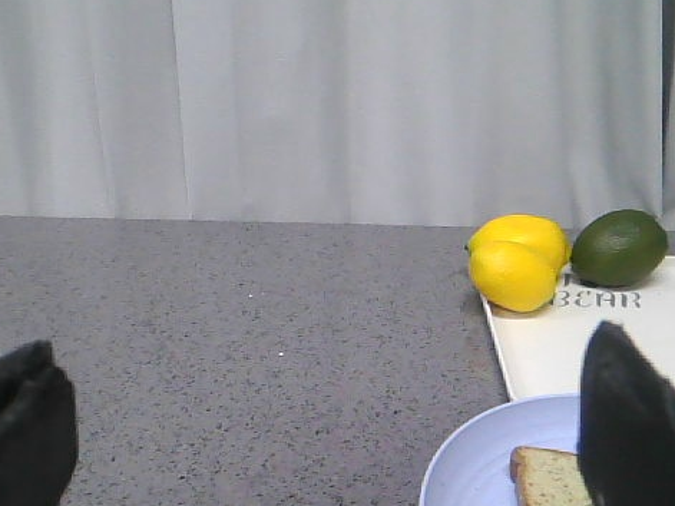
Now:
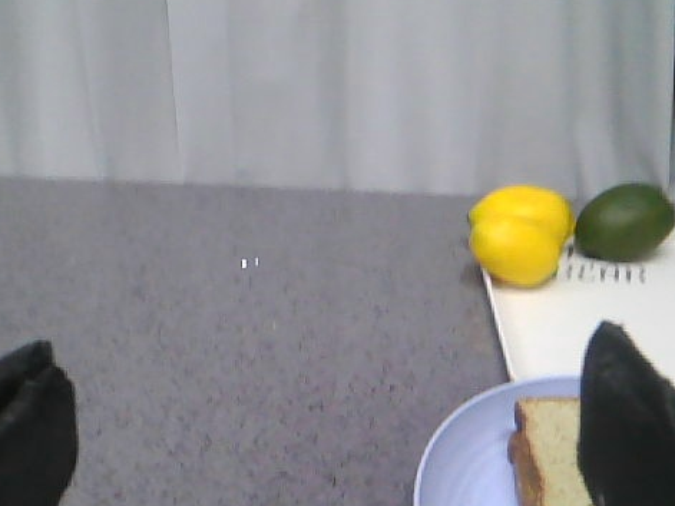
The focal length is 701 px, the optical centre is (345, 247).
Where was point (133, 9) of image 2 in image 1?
[143, 55]
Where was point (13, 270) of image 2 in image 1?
[28, 305]
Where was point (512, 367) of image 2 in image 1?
[512, 390]
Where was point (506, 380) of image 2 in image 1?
[506, 401]
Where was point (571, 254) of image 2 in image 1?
[567, 281]
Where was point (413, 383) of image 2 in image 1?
[416, 407]
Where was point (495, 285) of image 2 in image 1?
[494, 312]
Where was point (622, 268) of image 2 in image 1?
[618, 294]
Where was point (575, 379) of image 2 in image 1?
[574, 396]
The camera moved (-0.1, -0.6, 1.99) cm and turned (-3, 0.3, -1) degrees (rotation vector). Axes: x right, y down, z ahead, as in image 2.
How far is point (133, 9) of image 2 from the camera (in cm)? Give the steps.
In image 1: (143, 55)
Lens distortion: small
Corrected for the turn = (143, 55) rotated by (3, -0.3, 1) degrees = (139, 11)
Parallax in x = 139 - 133 = 6 px, too small to triangulate
Estimated depth ≈ 68.7 cm
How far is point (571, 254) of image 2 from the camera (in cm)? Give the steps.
In image 1: (567, 281)
Lens distortion: small
Corrected for the turn = (567, 281) rotated by (3, -0.3, 1) degrees = (562, 248)
Parallax in x = 562 - 571 = -9 px, too small to triangulate
Estimated depth ≈ 63.2 cm
